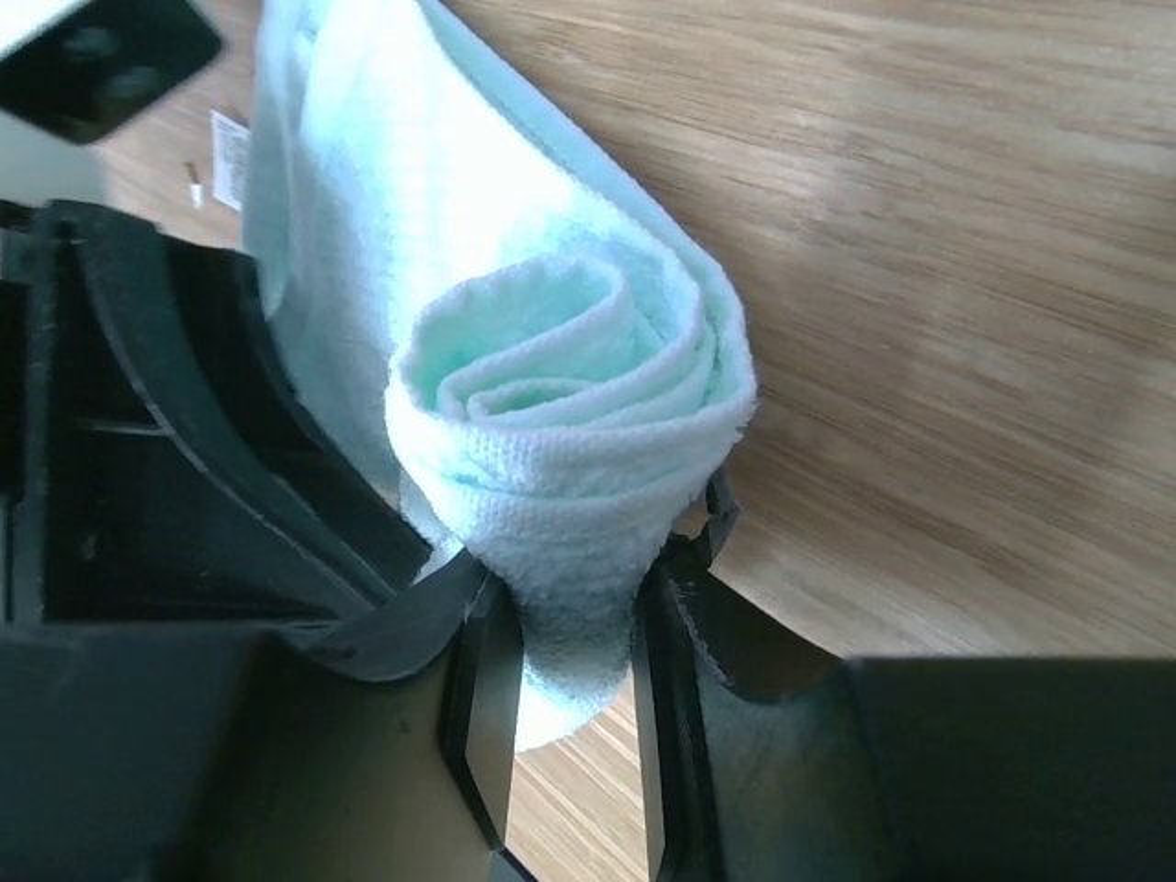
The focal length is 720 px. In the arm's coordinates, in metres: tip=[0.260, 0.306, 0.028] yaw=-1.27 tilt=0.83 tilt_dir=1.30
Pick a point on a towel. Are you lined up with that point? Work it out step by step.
Towel: pixel (504, 331)
Spot straight below the gripper: (628, 497)
Gap right in the image ≈ -0.001 m
Gap up in the image ≈ 0.045 m
Image right, in the arm's axes = (cos(yaw), sin(yaw)) = (cos(-1.27), sin(-1.27)) = (0.296, -0.955)
Image up, in the arm's axes = (-sin(yaw), cos(yaw)) = (0.955, 0.296)
Move = gap right × image right + gap up × image up = -0.001 × (0.296, -0.955) + 0.045 × (0.955, 0.296) = (0.043, 0.014) m
Target = tip + move = (0.260, 0.306) + (0.043, 0.014) = (0.303, 0.320) m
Length of the move = √(0.043² + 0.014²) = 0.045 m
Lined up (within 0.02 m)? 0.045 ≥ 0.02, so no
